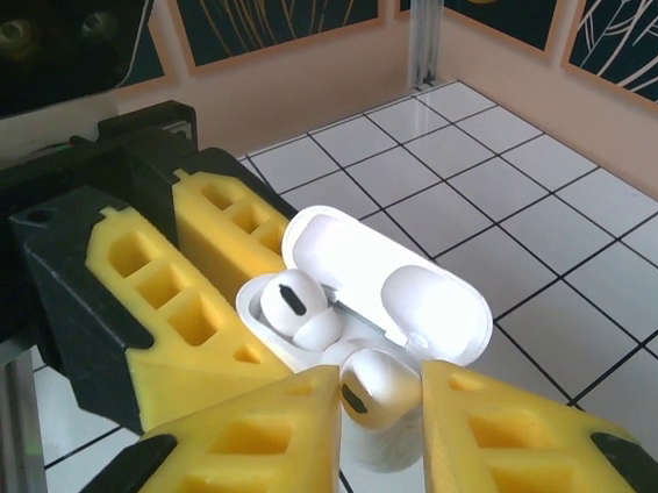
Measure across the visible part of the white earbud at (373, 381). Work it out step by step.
True span ≈ 1.7 cm
Edge pixels: (352, 353), (400, 418)
Span in the image = √((400 − 352)² + (418 − 353)²) = 81 px
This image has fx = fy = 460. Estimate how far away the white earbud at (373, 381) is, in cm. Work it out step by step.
Depth = focal length × true span / span in the image = 460 × 1.7 / 81 = 9.7 cm
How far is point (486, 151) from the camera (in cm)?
66.5
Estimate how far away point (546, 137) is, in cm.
68.8
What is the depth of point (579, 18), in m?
0.582
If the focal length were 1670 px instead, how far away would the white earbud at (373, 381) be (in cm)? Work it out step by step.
Depth = focal length × true span / span in the image = 1670 × 1.7 / 81 = 35.0 cm
